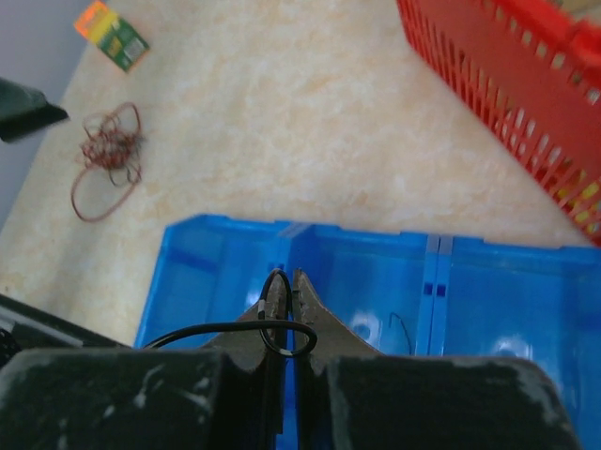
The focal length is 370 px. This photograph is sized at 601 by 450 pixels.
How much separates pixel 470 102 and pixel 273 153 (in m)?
0.273

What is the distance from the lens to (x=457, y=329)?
40.3 centimetres

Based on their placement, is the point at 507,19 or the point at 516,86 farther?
the point at 516,86

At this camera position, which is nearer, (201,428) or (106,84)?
(201,428)

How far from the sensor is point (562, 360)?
36.4 cm

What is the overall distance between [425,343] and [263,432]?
11.01 inches

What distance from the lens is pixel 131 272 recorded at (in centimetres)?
57.3

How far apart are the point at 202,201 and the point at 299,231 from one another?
8.86 inches

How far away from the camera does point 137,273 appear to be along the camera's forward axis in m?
0.569

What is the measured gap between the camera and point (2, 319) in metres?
0.631

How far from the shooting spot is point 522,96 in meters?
0.323

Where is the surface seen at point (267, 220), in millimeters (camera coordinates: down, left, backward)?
(-10, 47, -521)

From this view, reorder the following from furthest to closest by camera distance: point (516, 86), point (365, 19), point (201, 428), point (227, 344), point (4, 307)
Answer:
point (4, 307) > point (365, 19) > point (516, 86) > point (227, 344) > point (201, 428)

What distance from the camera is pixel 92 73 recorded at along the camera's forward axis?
2.474ft

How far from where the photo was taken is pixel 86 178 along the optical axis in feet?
2.192

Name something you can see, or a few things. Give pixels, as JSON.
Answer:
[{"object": "thin black cable", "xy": [217, 328]}]

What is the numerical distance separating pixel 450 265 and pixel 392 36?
389 millimetres

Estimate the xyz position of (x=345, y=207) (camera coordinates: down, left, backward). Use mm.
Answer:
(-27, -59, -489)
